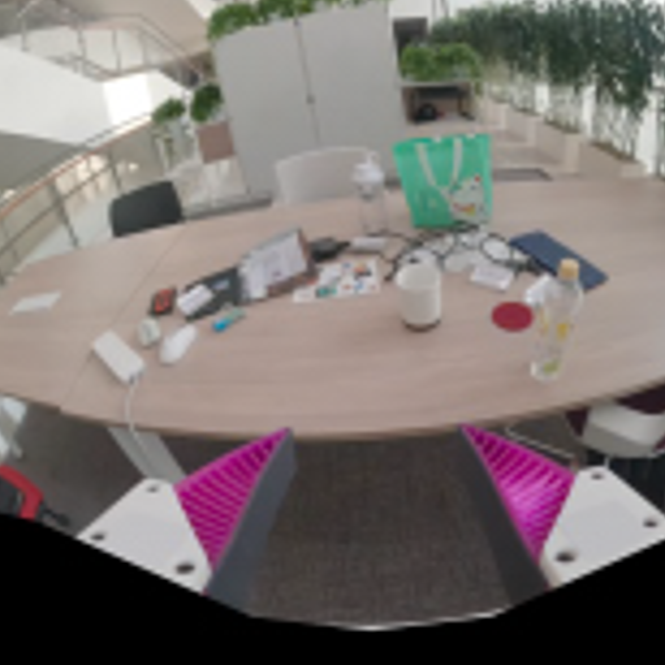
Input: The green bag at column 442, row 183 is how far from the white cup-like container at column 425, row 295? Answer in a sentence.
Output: The estimated distance from the green bag at column 442, row 183 to the white cup-like container at column 425, row 295 is 44 cm.
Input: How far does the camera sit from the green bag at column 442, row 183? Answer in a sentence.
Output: The green bag at column 442, row 183 has a depth from the camera of 94 cm.
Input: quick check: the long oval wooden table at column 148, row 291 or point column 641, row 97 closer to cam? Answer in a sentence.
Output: The nearer to the camera, of the long oval wooden table at column 148, row 291 and point column 641, row 97, is the long oval wooden table at column 148, row 291.
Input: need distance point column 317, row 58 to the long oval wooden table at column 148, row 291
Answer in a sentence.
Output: Measured in 3D, the distance from point column 317, row 58 to the long oval wooden table at column 148, row 291 is 261 cm.
